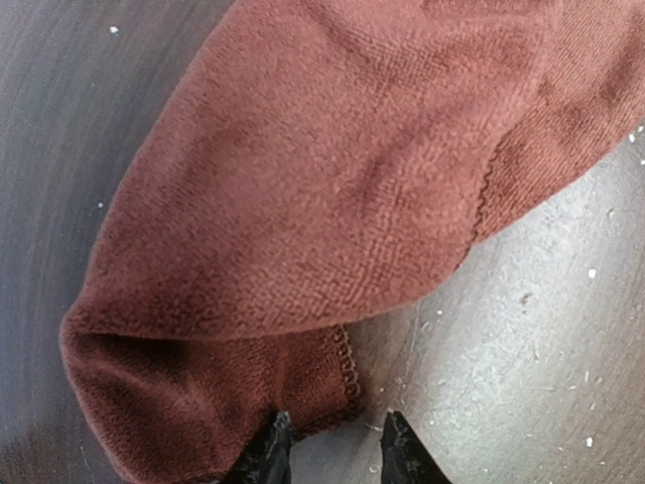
### The brown towel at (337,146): lateral and vertical shift needed to align the TCP?
A: right 0 inches, down 3 inches B: right 0 inches, up 3 inches
B: right 0 inches, up 3 inches

### What distance separates the brown towel from the camera?
A: 2 inches B: 1 inch C: 3 inches D: 5 inches
C: 3 inches

